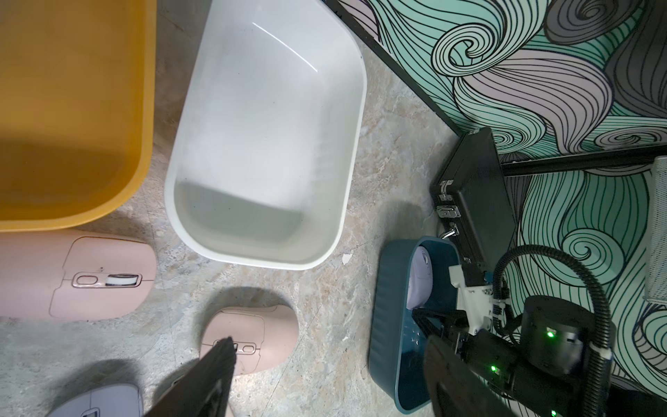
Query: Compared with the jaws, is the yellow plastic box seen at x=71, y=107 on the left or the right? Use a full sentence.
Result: Aligning the TCP with the yellow plastic box seen at x=71, y=107 requires a shift to the left.
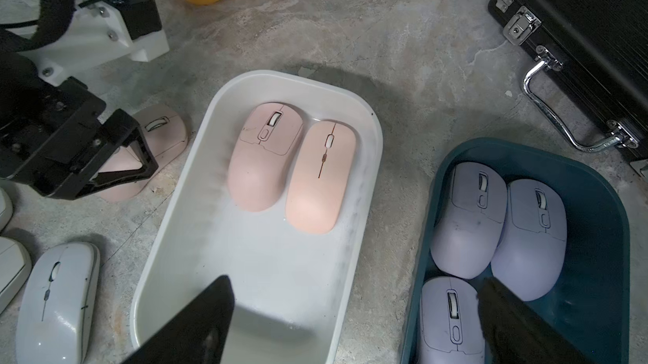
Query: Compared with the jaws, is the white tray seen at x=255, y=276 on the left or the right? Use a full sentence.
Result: Aligning the TCP with the white tray seen at x=255, y=276 requires a shift to the left.
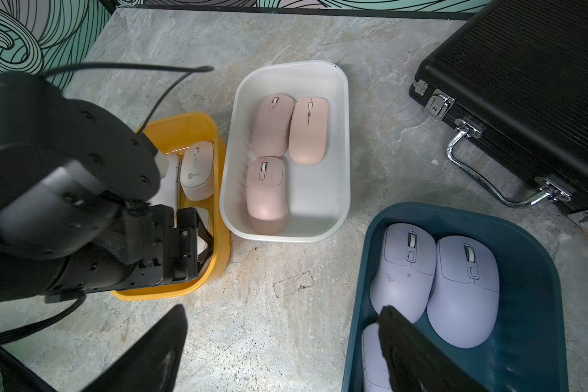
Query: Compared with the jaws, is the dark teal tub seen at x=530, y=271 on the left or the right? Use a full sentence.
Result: Aligning the TCP with the dark teal tub seen at x=530, y=271 requires a shift to the right.
